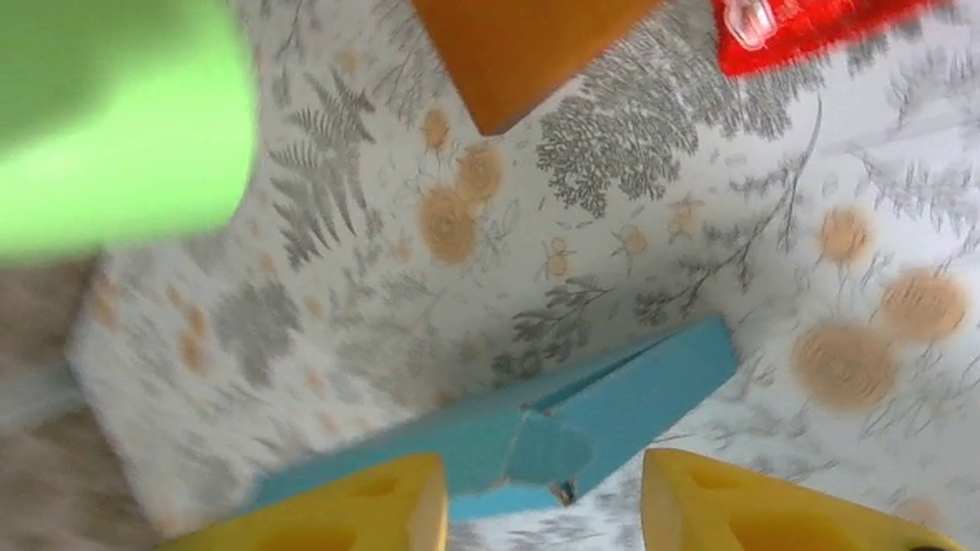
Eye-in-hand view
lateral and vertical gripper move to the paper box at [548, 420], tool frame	right 0.1 in, then down 2.3 in
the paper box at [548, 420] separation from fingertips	3.9 in
